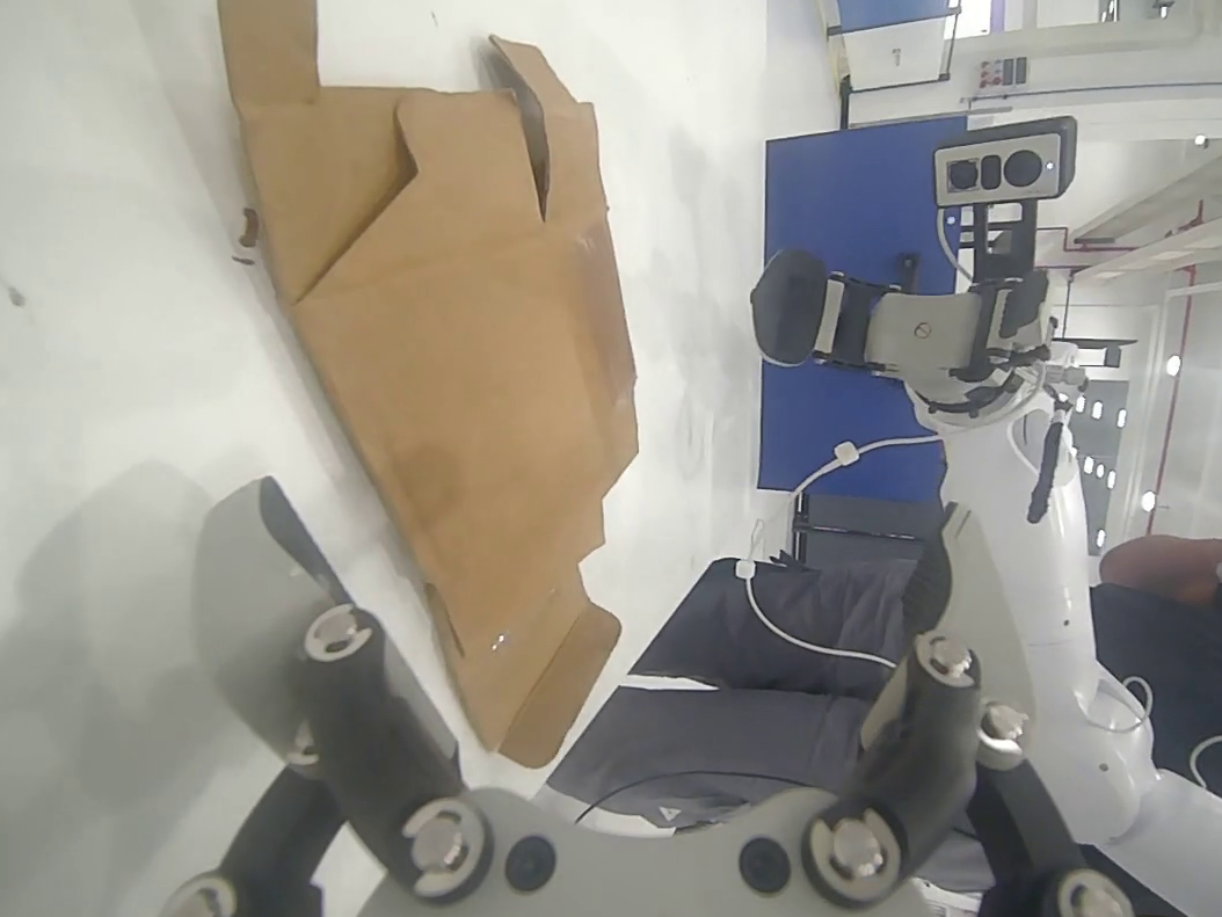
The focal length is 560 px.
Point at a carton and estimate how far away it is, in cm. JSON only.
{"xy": [445, 330], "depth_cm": 15.2}
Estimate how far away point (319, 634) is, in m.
0.078
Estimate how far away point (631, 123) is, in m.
0.273
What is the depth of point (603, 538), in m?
0.251
